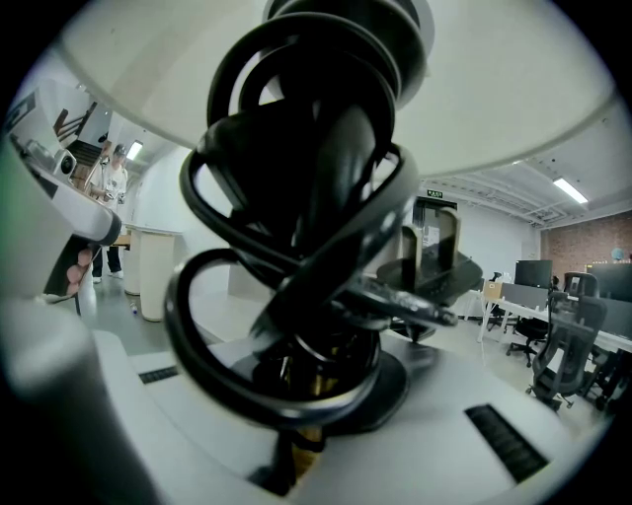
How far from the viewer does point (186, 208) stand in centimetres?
91.3

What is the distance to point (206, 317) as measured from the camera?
1.292 ft

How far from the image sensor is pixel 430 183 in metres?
2.135

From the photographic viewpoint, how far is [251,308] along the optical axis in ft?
1.770

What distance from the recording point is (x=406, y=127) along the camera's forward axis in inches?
22.79

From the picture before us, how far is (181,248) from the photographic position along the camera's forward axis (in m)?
0.893

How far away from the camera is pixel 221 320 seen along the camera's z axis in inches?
15.94
